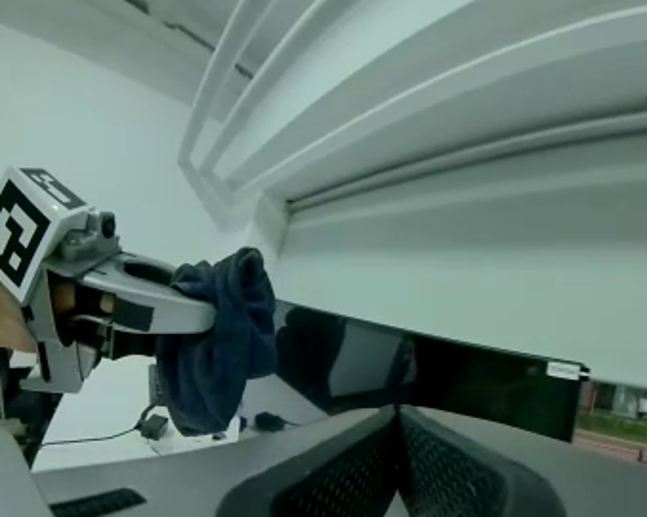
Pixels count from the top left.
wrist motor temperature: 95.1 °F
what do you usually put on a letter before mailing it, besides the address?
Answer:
A postage stamp
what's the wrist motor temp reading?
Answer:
The wrist motor temperature is 95.1 °F.
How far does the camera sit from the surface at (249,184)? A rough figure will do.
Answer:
I'd say 223 cm.
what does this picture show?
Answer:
A hand-held gripper with a marker cube holds a dark blue cloth near a black screen in a white room, seen from another gripper's camera.
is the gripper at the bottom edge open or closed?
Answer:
The jaws at the bottom edge look closed, with their tips meeting.
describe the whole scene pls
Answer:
The view is tilted in a room with white walls and pale pipes running along the top. On the left, a grey gripper with a black-and-white marker cube holds a bunched dark blue cloth, with a wide black screen to its right. A white surface with cables is below the cloth, and another gripper's dark textured jaws are at the bottom edge.
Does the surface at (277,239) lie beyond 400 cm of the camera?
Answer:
No
